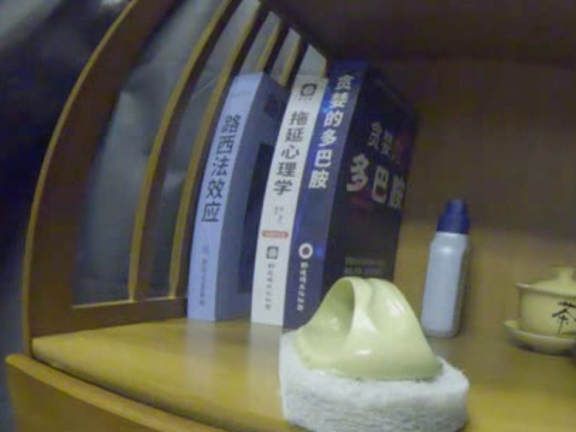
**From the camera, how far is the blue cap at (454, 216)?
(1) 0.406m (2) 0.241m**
1

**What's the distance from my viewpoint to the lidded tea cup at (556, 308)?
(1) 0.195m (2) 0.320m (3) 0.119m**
2

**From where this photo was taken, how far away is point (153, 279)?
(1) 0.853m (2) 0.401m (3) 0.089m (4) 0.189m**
2

